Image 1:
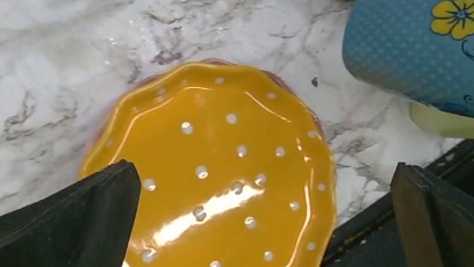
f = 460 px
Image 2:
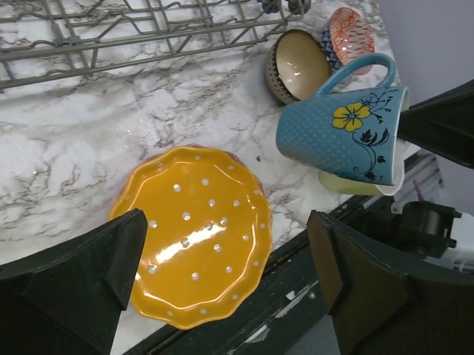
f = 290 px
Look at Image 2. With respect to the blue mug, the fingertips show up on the left side of the frame.
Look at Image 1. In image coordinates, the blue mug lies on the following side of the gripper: right.
